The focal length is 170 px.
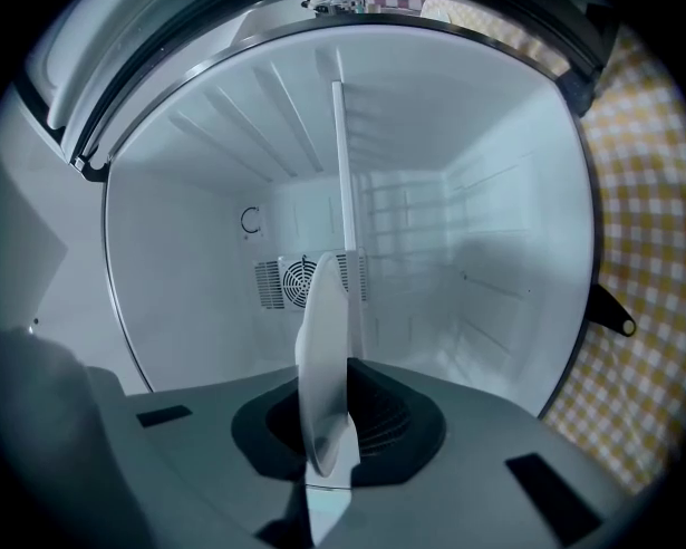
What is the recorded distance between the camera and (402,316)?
0.28 metres

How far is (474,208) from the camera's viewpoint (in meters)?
0.18

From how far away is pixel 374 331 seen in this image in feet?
0.96

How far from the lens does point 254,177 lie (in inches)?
8.50

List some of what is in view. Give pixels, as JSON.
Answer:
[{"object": "plate", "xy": [321, 327]}]

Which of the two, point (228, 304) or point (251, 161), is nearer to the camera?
point (251, 161)

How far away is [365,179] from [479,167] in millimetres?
161

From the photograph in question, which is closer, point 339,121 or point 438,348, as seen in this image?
point 339,121

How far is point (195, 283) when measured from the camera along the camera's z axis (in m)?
0.20

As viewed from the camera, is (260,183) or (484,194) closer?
(484,194)

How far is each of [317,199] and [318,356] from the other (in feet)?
0.79

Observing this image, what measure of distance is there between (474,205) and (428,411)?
0.796 ft

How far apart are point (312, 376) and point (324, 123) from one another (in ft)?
0.65

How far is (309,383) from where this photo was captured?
0.238 feet

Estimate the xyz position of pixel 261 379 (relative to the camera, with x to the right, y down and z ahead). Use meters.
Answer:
(-0.038, 0.049, 0.067)

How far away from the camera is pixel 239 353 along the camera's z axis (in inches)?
10.49

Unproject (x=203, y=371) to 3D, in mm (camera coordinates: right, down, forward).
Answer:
(-206, 142, 185)

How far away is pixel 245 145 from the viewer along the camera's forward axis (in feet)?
0.46
